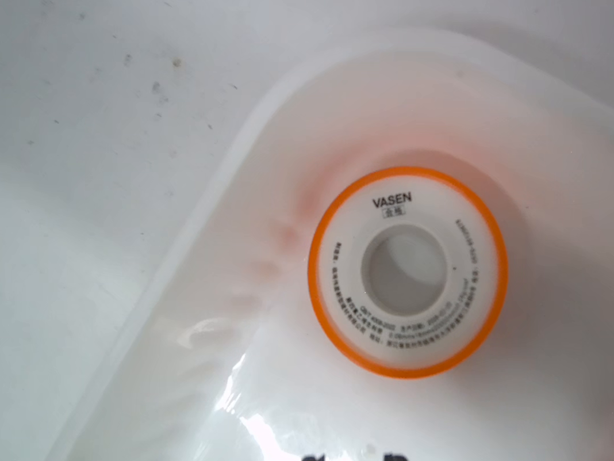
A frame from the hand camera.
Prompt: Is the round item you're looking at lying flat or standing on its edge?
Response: It is lying flat.

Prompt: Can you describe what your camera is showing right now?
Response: A round white roll with an orange rim and printed text lies inside a pale plastic container on a light, slightly marked surface.

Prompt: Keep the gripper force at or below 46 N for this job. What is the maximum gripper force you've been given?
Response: 46 N.

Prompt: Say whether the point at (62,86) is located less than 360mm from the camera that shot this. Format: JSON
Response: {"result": true}

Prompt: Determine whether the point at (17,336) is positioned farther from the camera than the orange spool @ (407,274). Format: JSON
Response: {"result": true}

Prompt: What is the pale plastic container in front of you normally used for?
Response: Holding or storing things.

